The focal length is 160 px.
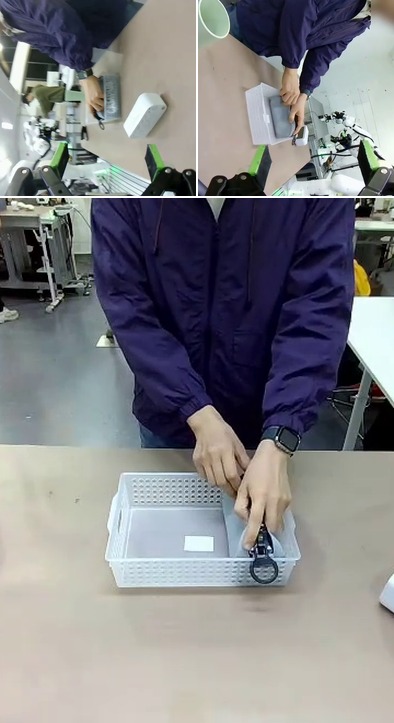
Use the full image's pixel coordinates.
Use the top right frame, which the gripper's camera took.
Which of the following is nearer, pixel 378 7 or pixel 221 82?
pixel 221 82

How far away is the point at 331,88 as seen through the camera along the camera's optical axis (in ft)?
12.14

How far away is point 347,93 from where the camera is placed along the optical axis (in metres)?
3.56

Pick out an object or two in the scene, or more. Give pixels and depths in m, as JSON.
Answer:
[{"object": "basket", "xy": [257, 117], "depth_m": 0.542}]

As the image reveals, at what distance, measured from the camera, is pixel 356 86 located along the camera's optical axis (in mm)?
3521

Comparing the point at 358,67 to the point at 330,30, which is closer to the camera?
the point at 330,30

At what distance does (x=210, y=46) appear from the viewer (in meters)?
0.44

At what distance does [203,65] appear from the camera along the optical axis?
39.7 cm

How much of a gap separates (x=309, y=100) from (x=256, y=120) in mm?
1594

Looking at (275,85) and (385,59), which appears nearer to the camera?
(275,85)

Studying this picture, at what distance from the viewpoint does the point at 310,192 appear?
2.992 feet

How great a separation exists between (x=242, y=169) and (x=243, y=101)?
0.753 feet

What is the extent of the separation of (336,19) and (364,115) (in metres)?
3.12

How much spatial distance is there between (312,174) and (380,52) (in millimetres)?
2923

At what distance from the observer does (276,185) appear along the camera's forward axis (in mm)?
606

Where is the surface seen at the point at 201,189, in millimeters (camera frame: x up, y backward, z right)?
(-177, -247, -183)

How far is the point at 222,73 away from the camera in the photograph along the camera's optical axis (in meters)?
0.47

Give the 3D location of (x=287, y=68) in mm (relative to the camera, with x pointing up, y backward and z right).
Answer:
(112, -630, -34)
